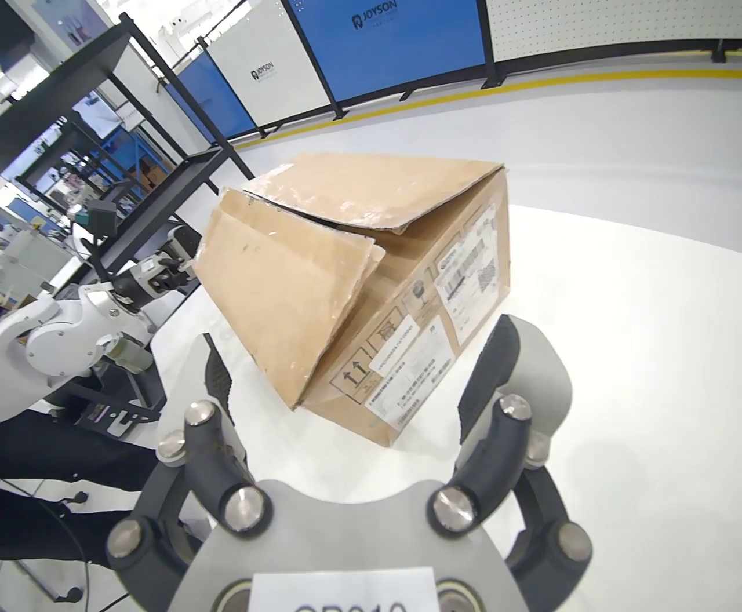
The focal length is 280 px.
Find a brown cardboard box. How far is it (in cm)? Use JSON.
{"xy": [354, 290], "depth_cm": 17.2}
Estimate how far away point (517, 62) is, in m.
1.66
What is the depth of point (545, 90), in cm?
153.6
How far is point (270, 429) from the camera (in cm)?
38.0
